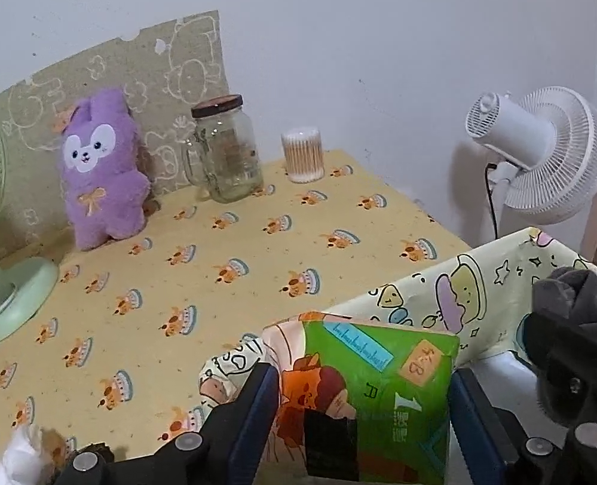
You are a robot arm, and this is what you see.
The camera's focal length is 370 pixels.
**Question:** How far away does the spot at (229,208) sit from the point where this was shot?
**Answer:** 50 cm

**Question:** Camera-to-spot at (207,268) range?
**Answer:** 38 cm

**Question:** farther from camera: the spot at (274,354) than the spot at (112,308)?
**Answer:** no

